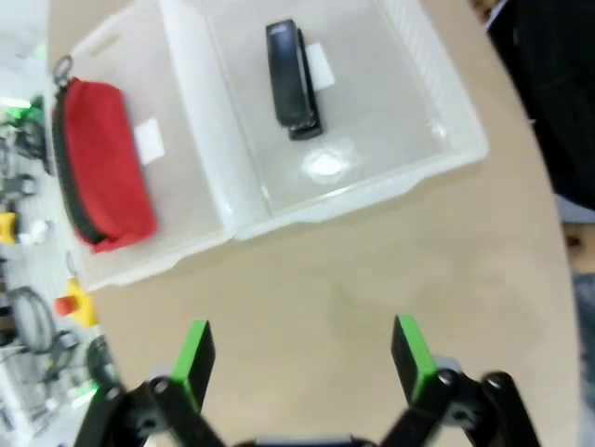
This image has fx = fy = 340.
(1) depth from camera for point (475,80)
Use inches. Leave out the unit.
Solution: 10.9
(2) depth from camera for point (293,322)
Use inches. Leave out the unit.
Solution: 13.6
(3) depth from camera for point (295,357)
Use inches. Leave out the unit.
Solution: 13.7
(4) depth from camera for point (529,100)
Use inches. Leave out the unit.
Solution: 12.4
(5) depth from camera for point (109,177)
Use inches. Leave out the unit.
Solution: 12.7
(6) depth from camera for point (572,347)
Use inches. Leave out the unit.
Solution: 10.4
